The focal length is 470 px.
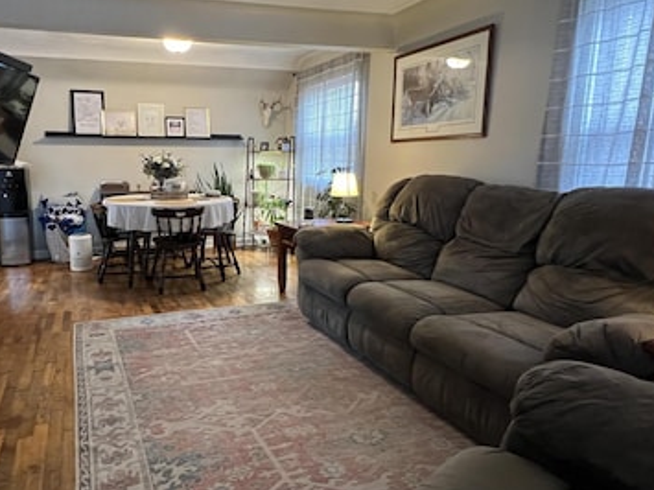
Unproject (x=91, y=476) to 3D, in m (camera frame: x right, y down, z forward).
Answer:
(-0.94, 0.92, 1.70)

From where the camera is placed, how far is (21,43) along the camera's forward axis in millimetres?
4643

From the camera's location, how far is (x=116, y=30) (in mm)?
3233

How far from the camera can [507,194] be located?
310cm

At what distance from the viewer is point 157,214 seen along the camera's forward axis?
4082 millimetres

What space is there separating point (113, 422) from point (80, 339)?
3.69 ft

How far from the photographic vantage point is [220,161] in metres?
6.26

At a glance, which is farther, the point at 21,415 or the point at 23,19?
the point at 23,19

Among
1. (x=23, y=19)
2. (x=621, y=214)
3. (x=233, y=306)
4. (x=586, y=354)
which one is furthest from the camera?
(x=233, y=306)

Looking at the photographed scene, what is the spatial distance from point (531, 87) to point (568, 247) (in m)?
1.13

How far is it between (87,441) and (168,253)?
2.91 meters

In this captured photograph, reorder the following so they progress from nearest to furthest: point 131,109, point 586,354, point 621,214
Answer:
point 586,354 → point 621,214 → point 131,109

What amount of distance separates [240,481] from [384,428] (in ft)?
2.49

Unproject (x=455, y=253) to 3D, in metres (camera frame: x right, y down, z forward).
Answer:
(0.77, 0.05, 3.20)

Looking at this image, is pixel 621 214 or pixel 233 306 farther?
pixel 233 306

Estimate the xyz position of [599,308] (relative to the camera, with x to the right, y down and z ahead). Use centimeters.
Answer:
(118, 29, 239)

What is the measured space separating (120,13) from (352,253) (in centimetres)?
246

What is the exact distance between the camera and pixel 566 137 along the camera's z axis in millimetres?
3011

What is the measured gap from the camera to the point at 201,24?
3.52 metres

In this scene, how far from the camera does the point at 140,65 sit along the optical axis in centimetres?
556

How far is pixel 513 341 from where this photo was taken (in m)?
2.22

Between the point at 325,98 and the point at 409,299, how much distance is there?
11.3ft

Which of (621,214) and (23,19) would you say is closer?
(621,214)
